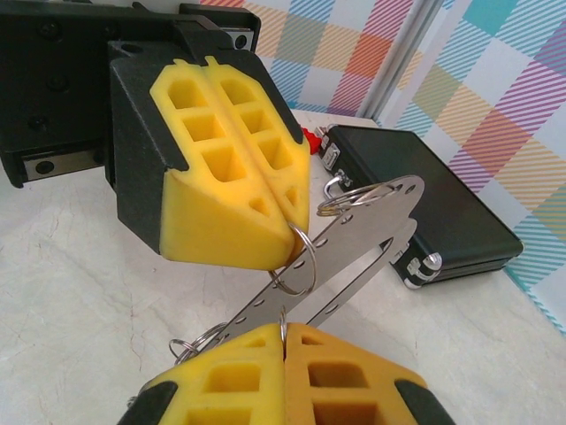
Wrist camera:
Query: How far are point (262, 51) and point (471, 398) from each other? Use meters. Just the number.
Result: 0.650
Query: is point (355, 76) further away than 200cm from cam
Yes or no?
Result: No
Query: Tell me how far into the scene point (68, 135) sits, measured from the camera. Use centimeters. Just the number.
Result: 11.5
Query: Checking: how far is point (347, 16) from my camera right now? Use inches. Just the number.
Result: 27.0
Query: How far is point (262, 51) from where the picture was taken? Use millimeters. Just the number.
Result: 681
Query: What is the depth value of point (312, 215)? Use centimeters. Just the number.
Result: 50.2
